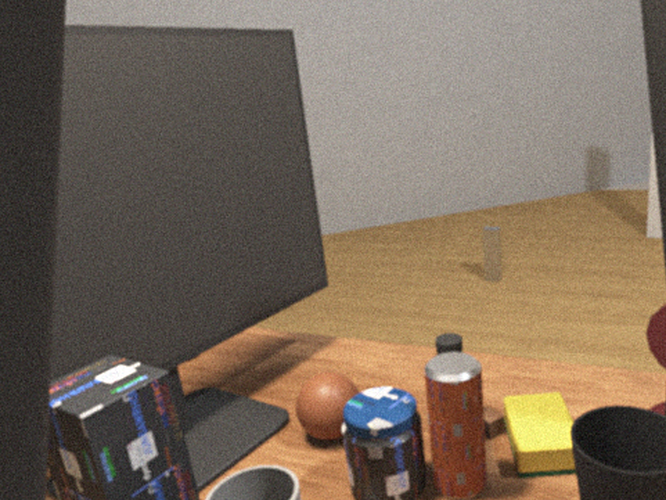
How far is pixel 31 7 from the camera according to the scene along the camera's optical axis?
191 mm

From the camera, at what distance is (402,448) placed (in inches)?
20.51

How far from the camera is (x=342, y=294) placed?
9.526 feet

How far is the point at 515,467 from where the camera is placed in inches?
22.31

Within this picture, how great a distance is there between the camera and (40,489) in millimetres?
252

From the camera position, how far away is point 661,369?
5.911ft

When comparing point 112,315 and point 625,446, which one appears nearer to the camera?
point 625,446

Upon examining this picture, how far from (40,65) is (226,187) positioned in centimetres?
51.8

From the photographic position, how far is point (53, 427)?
447 millimetres

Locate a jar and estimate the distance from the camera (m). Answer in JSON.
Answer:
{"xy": [384, 448], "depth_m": 0.517}

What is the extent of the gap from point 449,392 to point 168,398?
9.00 inches

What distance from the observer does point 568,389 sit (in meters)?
0.69

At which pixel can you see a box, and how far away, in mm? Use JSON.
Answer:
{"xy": [117, 463], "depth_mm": 436}

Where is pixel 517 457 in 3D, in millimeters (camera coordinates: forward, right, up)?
(551, 183, -207)

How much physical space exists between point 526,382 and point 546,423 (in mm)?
146

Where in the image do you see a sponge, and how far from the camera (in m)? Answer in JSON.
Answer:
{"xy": [539, 435], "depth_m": 0.555}

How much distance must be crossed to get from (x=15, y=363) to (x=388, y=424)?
35.7 cm

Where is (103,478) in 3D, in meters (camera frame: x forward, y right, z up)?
(0.429, -0.155, -0.158)
